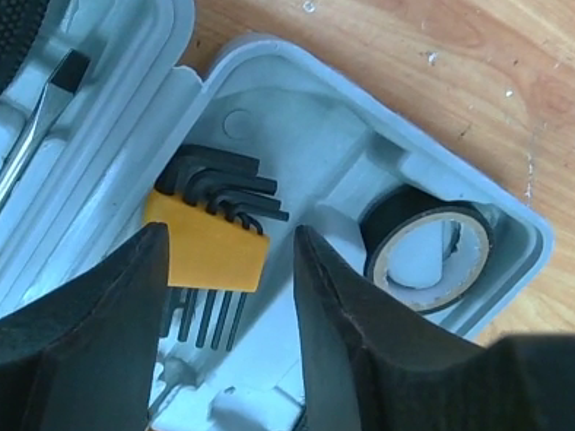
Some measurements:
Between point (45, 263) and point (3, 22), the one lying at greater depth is point (45, 263).
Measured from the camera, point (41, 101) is 4.9 inches away.
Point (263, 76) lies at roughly 5.1 inches from the camera.
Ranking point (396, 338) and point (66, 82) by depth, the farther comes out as point (66, 82).
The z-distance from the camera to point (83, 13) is 4.9 inches.
